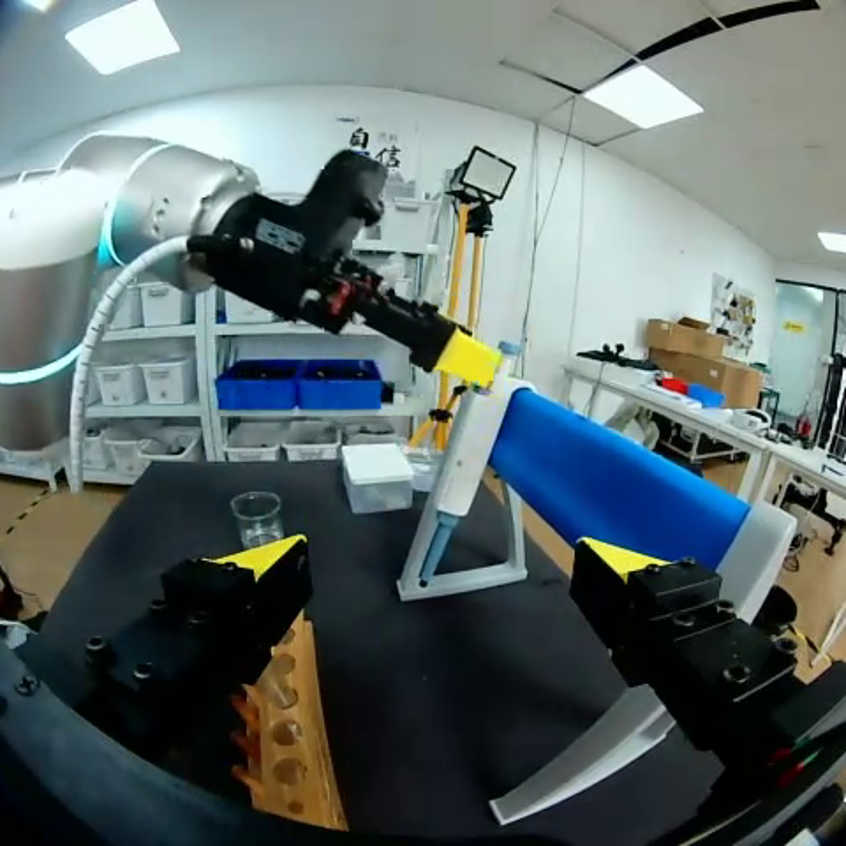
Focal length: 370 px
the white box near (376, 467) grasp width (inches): 4.2
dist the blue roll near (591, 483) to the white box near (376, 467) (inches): 17.5
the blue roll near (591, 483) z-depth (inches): 7.7
